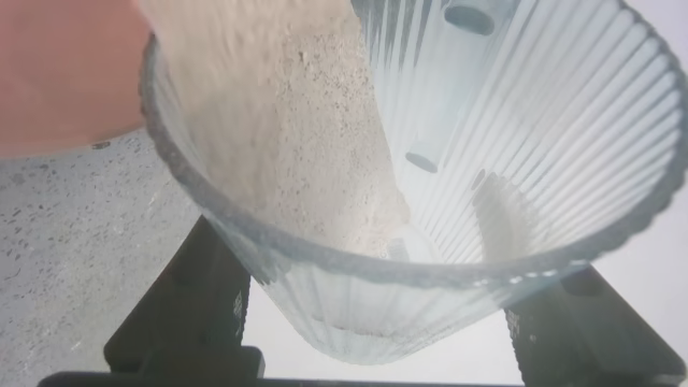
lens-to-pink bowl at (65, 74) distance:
0.08 m.
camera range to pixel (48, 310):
0.23 m.
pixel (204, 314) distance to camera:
0.07 m.
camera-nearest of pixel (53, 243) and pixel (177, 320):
Pixel (177, 320).
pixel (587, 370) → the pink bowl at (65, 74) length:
0.12 m.
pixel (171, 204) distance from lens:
0.29 m.
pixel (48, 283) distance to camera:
0.21 m.
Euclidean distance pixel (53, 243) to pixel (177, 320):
0.18 m.
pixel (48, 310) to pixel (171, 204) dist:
0.11 m.
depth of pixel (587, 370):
0.07 m.
